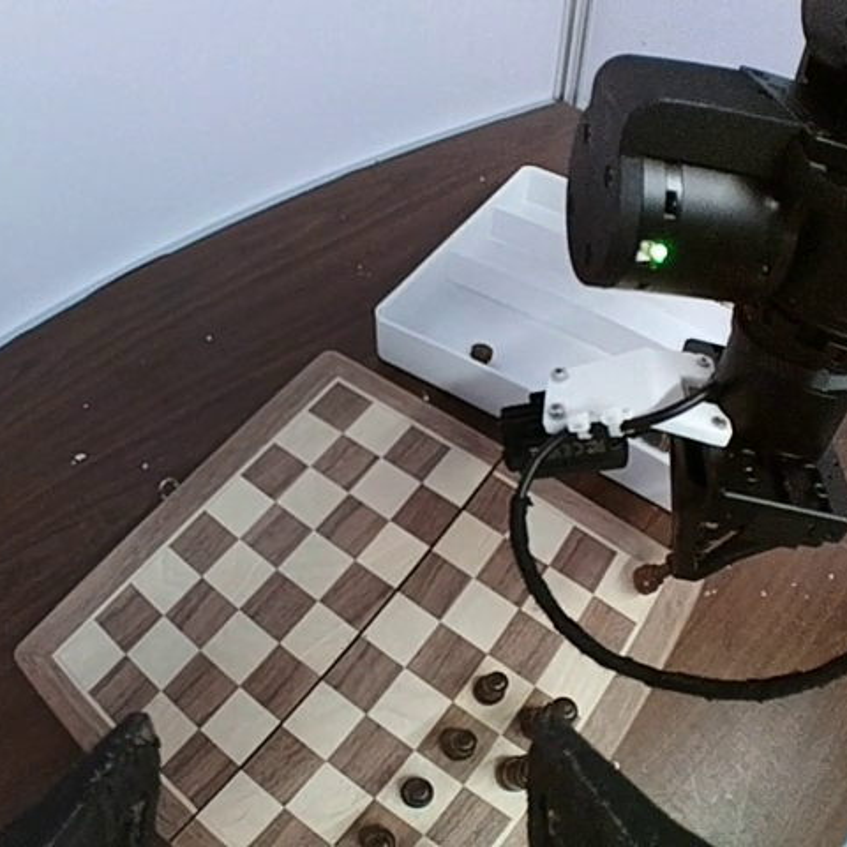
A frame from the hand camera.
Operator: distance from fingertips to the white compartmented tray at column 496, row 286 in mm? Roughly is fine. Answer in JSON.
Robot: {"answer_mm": 435}
